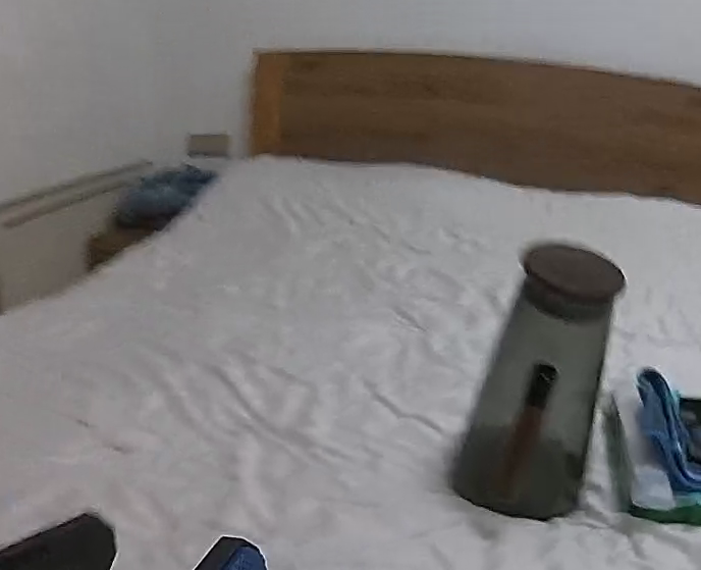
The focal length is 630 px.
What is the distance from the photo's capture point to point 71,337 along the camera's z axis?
94.4cm

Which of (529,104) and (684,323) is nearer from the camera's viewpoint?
(684,323)

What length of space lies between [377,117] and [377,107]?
34mm

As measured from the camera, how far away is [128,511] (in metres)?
0.558

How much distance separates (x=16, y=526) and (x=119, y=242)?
159.4cm

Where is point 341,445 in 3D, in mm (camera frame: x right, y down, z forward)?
(-13, 171, 672)

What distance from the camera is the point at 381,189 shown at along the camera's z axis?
5.451 feet

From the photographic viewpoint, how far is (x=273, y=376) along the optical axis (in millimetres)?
826

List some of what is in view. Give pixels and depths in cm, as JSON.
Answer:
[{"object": "tall dark grey jug", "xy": [540, 399], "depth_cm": 52.0}, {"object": "wooden headboard", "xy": [525, 123], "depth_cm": 192.1}]

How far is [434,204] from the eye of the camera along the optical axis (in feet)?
5.270

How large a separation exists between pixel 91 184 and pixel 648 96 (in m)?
1.800

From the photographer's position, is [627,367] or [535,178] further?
[535,178]

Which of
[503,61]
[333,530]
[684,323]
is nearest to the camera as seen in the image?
[333,530]

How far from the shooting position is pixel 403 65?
6.455 feet

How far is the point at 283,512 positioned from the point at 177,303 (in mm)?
600

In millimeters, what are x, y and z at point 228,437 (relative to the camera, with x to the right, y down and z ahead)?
(-141, 164, 684)

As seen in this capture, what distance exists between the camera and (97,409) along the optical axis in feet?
2.420

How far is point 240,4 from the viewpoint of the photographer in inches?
82.49
